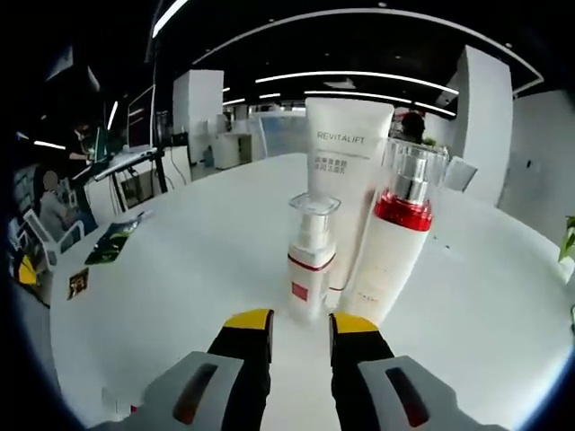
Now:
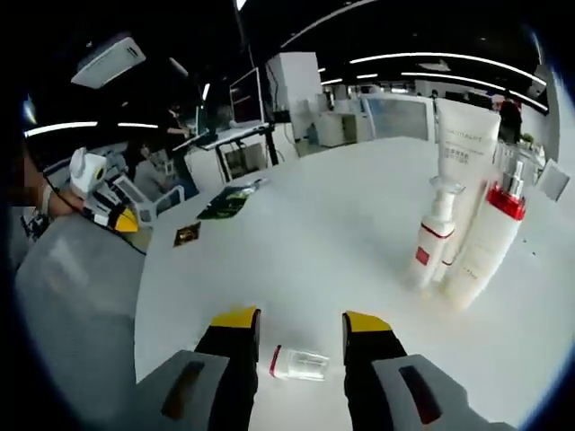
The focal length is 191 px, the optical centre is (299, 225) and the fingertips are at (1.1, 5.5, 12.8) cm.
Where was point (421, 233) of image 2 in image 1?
[292, 267]
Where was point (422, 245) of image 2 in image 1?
[296, 280]
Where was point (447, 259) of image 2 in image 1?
[337, 284]
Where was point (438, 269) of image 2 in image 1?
[328, 297]
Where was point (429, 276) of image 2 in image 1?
[316, 308]
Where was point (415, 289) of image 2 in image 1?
[306, 322]
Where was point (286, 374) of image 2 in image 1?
out of view
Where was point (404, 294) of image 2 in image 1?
[295, 327]
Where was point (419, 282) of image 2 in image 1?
[306, 315]
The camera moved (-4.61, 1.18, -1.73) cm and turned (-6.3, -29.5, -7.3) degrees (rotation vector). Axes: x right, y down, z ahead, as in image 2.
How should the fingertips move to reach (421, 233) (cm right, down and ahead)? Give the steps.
Same point in image 1: (292, 267)
Lens distortion: too large to triangulate
Estimated depth ≈ 14.1 cm
Right of the camera ≈ 10.6 cm
Down from the camera ≈ 0.7 cm
Offset = (right, down, depth) - fingertips = (10.6, 0.7, 14.1) - (1.1, 5.5, 12.8) = (9.5, -4.8, 1.3) cm
Between the fingers? no
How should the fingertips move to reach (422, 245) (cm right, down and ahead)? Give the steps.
Same point in image 1: (296, 280)
Lens distortion: too large to triangulate
Estimated depth ≈ 14.3 cm
Right of the camera ≈ 10.9 cm
Down from the camera ≈ 1.8 cm
Offset = (right, down, depth) - fingertips = (10.9, 1.8, 14.3) - (1.1, 5.5, 12.8) = (9.8, -3.7, 1.5) cm
Between the fingers? no
